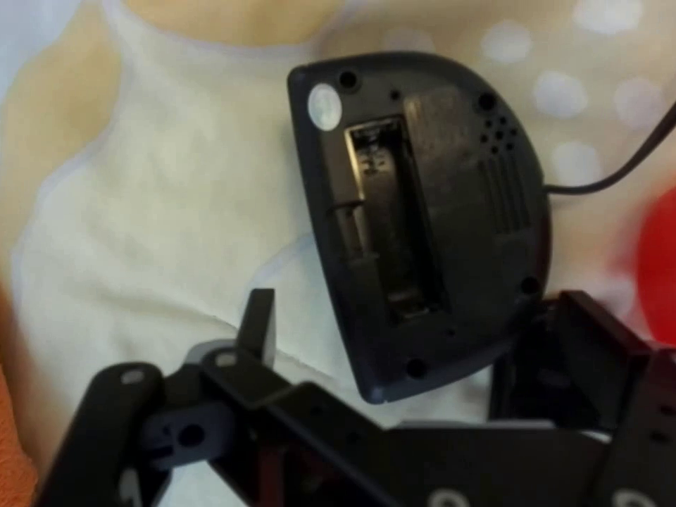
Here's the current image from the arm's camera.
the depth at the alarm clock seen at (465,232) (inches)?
5.9in
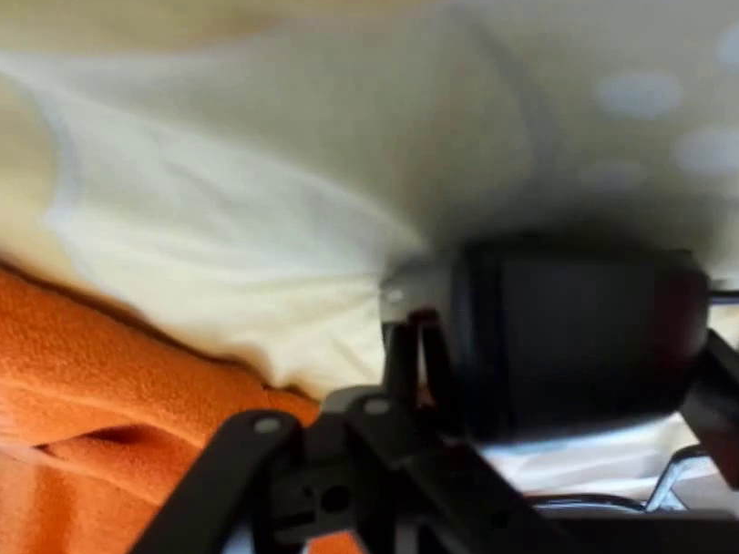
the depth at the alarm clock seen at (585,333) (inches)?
5.0in
